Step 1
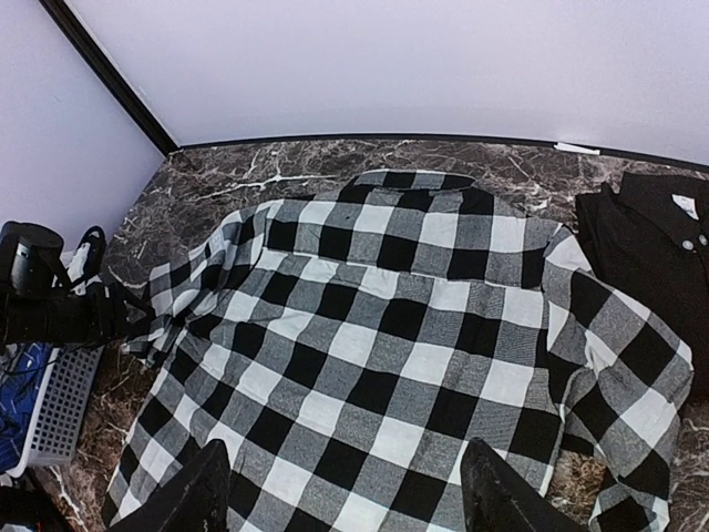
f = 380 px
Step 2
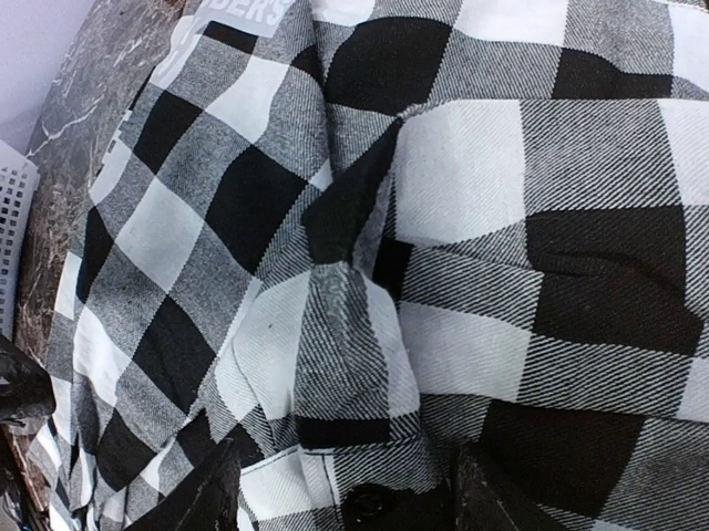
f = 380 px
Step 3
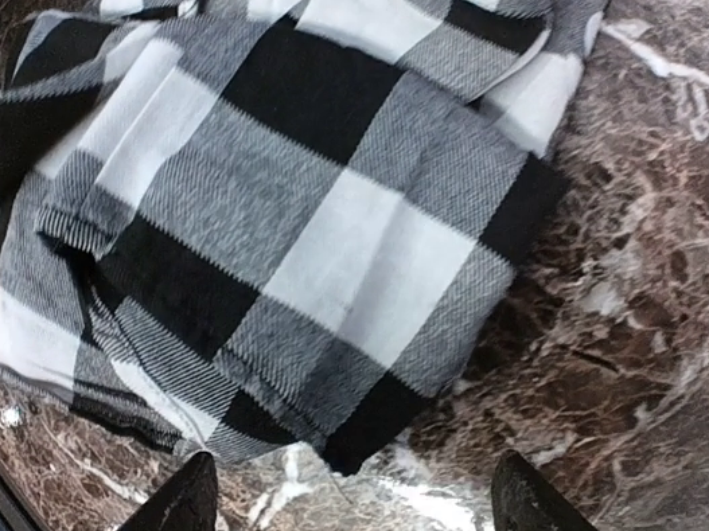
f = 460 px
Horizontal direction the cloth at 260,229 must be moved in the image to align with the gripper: right.
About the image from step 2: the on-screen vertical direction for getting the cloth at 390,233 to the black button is down
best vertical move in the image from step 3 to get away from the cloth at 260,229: down
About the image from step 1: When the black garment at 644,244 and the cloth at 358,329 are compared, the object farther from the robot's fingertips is the black garment.
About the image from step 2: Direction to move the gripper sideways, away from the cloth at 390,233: left.
